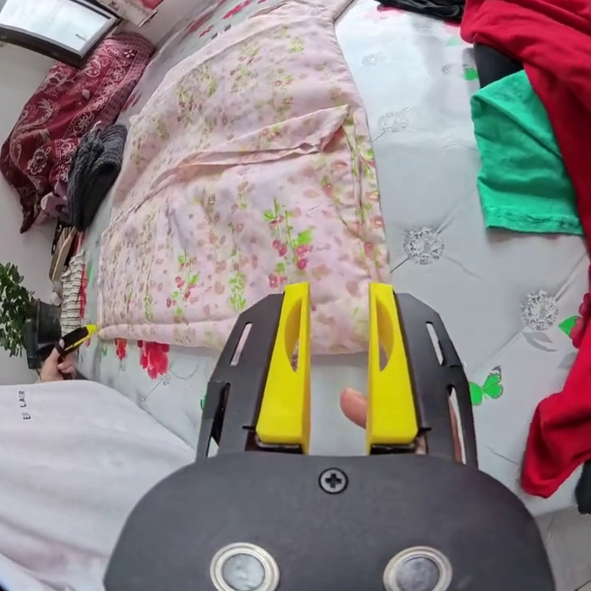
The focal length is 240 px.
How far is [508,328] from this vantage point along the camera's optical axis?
133mm

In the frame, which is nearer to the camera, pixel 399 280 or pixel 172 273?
pixel 399 280

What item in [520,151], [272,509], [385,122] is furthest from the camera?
[385,122]

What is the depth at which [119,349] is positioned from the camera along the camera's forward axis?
44.1 cm

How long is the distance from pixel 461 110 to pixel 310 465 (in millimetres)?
283

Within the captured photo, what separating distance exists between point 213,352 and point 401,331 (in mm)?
241

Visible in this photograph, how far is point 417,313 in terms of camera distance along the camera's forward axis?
90mm

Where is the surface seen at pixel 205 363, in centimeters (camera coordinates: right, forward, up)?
(-11.0, 28.2, -8.2)

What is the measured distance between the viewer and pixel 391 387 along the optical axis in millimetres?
67

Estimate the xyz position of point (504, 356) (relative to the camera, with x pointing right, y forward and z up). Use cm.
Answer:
(15.0, 13.2, -4.6)

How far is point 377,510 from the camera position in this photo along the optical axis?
0.037m

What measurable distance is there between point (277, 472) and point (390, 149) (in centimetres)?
24.2

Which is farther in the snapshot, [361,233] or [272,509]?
[361,233]

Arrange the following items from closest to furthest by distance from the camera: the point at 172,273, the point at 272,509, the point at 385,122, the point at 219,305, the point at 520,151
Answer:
1. the point at 272,509
2. the point at 520,151
3. the point at 385,122
4. the point at 219,305
5. the point at 172,273

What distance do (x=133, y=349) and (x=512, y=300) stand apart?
541 mm

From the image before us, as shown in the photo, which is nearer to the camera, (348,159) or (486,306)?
(486,306)

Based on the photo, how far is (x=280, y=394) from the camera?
7.1 centimetres

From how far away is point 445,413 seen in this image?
0.188 ft

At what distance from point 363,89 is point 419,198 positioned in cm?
15.9

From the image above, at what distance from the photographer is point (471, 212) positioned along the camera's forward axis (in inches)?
5.99

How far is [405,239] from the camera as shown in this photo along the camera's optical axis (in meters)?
0.178

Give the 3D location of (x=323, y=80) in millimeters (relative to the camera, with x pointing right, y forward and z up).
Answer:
(26, 222, 253)

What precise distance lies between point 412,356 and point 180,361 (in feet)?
1.043
